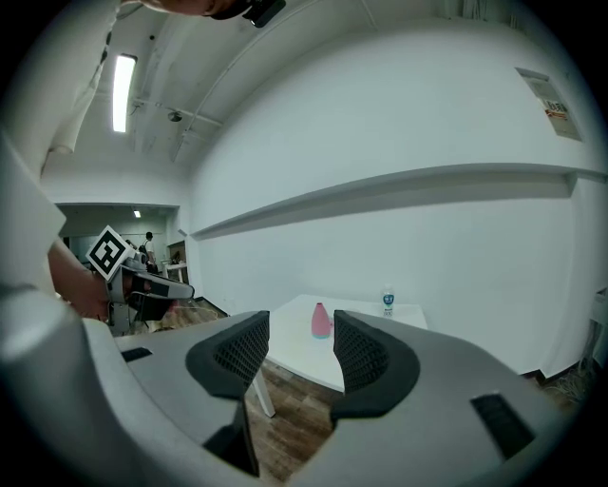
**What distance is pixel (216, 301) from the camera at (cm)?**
Depth: 222.4 cm.

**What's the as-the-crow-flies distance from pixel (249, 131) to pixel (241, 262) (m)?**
Straight line: 1.511 m.

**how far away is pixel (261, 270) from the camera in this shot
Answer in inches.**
Approximately 56.3 in.

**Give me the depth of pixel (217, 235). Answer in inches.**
It's about 81.2 in away.

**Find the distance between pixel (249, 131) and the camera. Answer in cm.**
Close to 130.6 cm.

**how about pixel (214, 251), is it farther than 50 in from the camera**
yes

